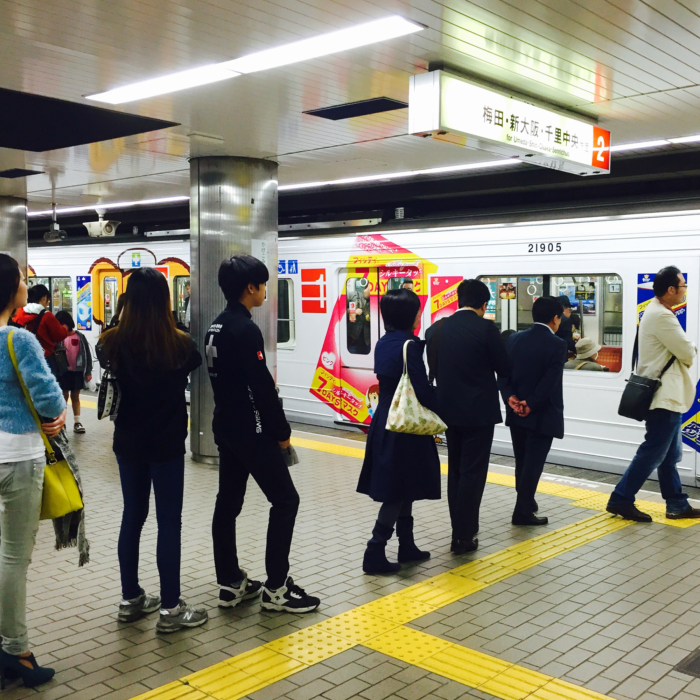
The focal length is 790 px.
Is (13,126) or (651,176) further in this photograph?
(651,176)

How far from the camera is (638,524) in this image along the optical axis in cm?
600

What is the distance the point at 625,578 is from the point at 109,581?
10.2 ft

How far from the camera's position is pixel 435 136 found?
4.71 meters

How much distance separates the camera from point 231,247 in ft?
25.6

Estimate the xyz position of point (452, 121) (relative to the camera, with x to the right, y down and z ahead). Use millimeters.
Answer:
(600, -1336, 4656)

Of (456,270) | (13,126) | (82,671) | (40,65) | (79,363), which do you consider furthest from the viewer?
(79,363)

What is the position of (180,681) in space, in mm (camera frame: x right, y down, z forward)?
(-734, 1436, 3441)

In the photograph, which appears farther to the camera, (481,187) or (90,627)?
(481,187)

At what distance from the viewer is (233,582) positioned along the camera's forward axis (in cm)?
432

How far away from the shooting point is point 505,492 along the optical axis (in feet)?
23.0

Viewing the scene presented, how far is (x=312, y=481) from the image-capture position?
24.1ft

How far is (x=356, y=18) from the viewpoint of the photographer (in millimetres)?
4031

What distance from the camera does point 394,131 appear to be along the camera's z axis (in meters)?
6.68

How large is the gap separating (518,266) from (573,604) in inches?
178

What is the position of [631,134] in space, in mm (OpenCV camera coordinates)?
(2461, -1885, 6953)

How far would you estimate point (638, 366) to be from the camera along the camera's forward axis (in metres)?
6.04

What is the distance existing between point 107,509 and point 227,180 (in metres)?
3.38

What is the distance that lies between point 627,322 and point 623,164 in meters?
2.20

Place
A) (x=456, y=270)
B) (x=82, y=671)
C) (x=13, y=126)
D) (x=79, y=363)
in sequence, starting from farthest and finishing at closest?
(x=79, y=363) → (x=456, y=270) → (x=13, y=126) → (x=82, y=671)

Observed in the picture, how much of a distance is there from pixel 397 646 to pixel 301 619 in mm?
593

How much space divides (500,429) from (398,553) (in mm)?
3771

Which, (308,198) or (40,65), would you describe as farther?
(308,198)
